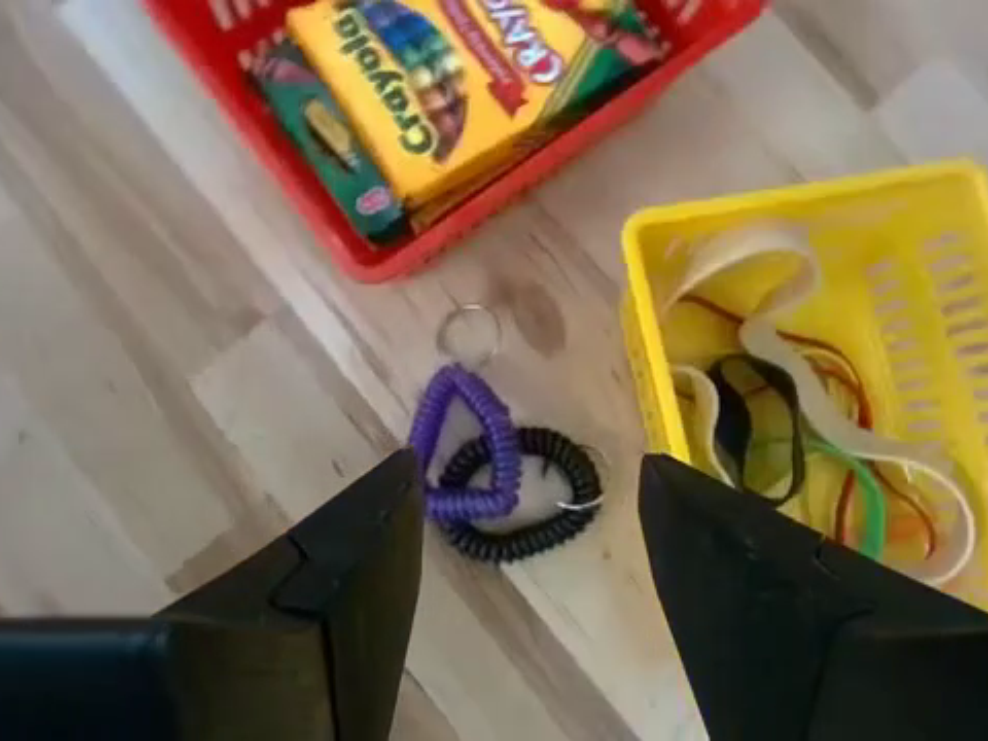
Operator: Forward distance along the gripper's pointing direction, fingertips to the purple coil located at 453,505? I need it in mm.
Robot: That'd be 86 millimeters.
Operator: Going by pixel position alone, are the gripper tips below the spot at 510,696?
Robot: No.
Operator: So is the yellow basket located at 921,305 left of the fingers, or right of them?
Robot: I'd say right.
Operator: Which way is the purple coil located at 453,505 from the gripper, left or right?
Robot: My answer: left.
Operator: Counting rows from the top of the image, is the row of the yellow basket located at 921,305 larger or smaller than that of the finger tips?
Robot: The row number is smaller for the yellow basket located at 921,305.
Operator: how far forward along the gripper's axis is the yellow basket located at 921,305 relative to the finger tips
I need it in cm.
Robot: Still 12 centimeters.
